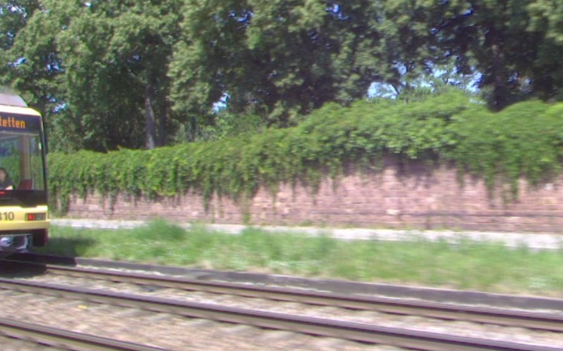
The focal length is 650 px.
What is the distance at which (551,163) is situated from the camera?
14621mm

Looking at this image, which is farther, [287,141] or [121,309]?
[287,141]

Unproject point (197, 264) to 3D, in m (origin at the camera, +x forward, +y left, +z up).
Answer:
(12.26, 1.47, -1.54)

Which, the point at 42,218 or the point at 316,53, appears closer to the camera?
the point at 42,218

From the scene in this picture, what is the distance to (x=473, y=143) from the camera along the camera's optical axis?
16.0 metres

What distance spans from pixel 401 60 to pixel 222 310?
18587mm

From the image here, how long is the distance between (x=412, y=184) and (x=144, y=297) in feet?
34.5

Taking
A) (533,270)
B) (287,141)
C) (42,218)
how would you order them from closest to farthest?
(533,270)
(42,218)
(287,141)

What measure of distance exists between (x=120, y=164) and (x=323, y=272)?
759 inches

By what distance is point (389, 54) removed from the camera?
24.9m

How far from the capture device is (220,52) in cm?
2669

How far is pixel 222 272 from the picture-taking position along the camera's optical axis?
11195 mm

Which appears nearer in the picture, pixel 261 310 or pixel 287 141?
pixel 261 310

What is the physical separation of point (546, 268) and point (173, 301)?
533 cm

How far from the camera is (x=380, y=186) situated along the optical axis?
61.0ft

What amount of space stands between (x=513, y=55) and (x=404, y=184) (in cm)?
1067

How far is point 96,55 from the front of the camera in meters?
34.4

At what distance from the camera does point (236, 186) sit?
23.0 metres

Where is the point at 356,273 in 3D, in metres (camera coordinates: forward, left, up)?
(9.57, -1.11, -1.40)

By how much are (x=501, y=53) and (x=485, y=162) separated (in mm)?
11883

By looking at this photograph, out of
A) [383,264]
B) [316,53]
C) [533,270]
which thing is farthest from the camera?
[316,53]

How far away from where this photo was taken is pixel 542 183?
48.9 ft

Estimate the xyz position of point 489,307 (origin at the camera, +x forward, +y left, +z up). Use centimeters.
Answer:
(778, -258, -159)
